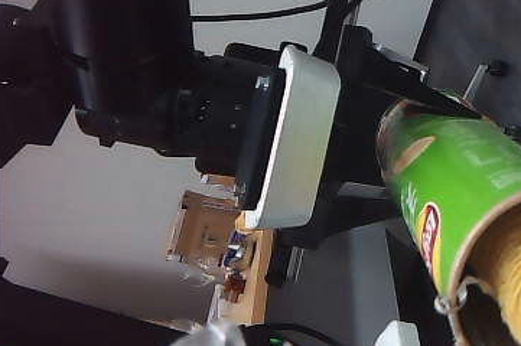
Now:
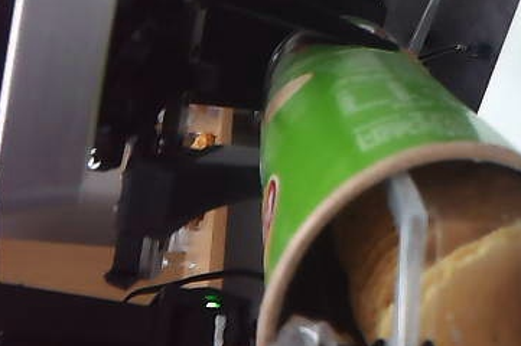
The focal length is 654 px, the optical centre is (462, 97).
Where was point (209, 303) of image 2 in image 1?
[277, 339]
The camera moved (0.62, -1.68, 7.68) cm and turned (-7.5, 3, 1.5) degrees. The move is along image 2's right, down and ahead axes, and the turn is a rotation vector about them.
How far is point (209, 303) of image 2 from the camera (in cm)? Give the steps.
Match in image 1: (277, 339)
Lens distortion: small
With the camera's turn undone = (277, 339) rotated by (7.5, -3, -1.5) degrees = (253, 254)
Parallax in y = 254 - 303 = -49 px
Pixels from centre = 254 - 97 = 157 px
Depth = (focal length * move down - pixels from centre * move ahead) / parallax = (654 * (-1.68) - 157 * 7.68) / (-49) = (-1098.72 - 1205.76) / (-49) = -2304.48 / (-49) = 47.0 cm
